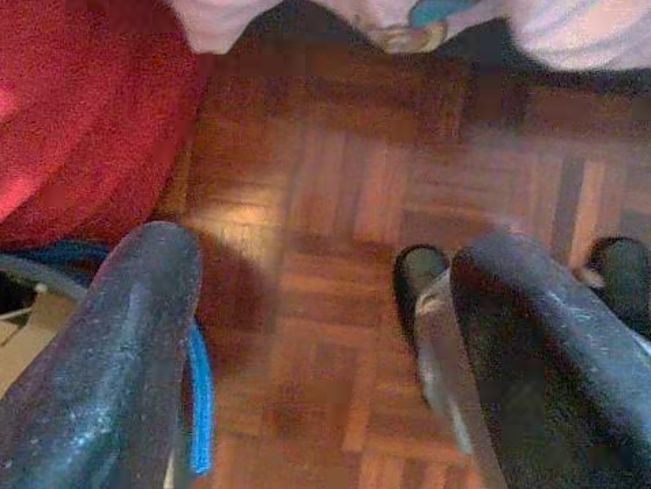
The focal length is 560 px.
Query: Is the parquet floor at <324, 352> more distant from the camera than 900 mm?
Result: no
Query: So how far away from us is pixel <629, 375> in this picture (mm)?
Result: 64 mm
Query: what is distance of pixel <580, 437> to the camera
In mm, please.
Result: 66 mm
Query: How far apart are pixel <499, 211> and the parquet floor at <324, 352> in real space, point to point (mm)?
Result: 259 mm
